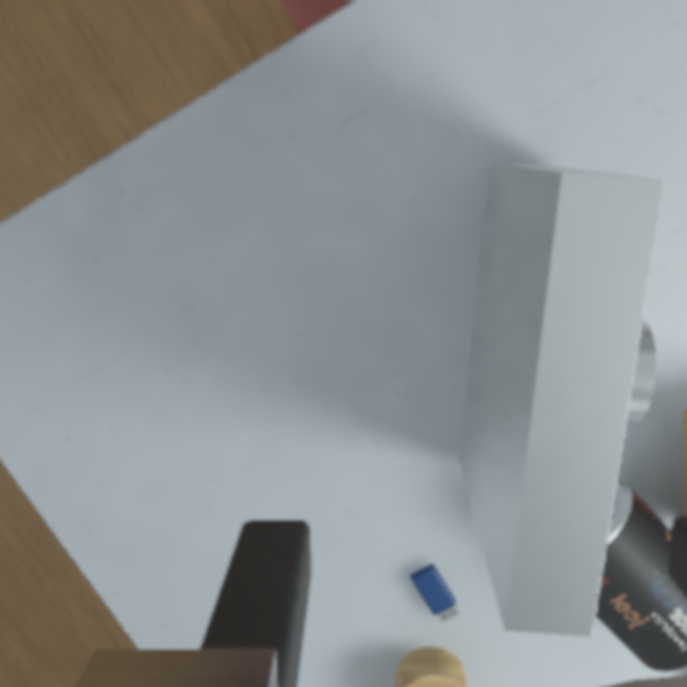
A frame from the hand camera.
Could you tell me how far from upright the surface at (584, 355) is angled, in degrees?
90
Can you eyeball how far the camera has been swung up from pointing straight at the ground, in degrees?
14
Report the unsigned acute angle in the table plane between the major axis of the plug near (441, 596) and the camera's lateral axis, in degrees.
60
